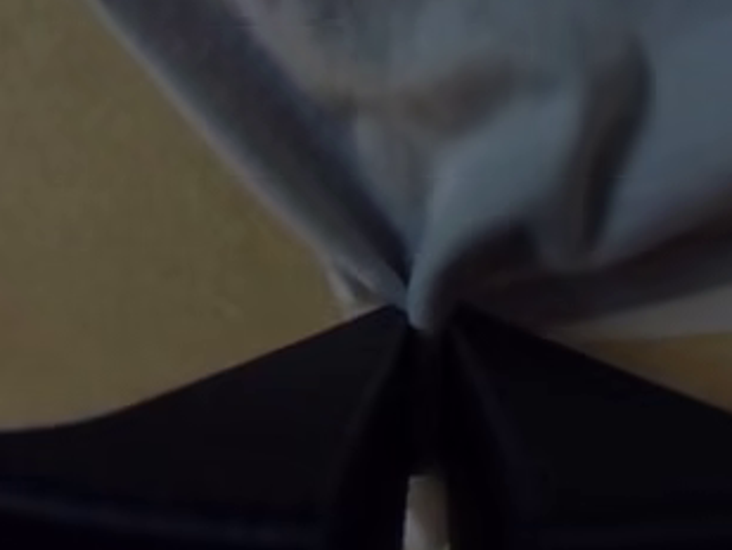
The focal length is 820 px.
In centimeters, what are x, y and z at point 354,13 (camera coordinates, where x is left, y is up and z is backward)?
(0.2, 3.2, -9.5)

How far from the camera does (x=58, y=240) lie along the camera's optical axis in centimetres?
14.1

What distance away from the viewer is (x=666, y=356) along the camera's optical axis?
10.8cm

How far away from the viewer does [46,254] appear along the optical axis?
145 millimetres

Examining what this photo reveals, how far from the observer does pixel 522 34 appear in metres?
0.09

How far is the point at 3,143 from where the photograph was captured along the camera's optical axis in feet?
0.44

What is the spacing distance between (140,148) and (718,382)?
95 mm

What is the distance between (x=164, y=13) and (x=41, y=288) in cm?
6.9

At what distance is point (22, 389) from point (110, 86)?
0.270 feet

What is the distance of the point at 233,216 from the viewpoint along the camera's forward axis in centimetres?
12.5

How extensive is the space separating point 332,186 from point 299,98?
0.041 ft

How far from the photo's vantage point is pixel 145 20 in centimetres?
10.6

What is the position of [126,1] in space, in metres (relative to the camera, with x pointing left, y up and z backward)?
(0.034, 0.037, -0.105)

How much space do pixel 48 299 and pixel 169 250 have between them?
3.5 centimetres

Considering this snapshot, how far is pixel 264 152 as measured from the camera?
109 millimetres

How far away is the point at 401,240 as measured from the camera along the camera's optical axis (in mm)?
109

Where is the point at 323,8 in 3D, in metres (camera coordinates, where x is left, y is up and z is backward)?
(0.005, 0.032, -0.096)
